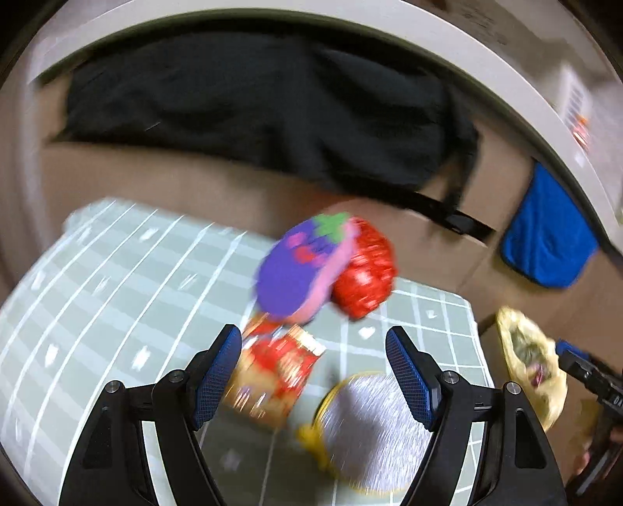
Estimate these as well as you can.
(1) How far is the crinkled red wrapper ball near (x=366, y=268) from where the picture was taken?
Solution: Estimated at 22.6 cm.
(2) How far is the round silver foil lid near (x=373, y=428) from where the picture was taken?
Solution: Estimated at 14.3 cm.
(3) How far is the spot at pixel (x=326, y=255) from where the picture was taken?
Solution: Estimated at 19.4 cm.
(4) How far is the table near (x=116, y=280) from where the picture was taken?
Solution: Estimated at 18.9 cm.
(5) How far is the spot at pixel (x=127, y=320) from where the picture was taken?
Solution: Estimated at 16.5 cm.
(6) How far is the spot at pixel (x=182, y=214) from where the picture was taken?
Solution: Estimated at 29.6 cm.
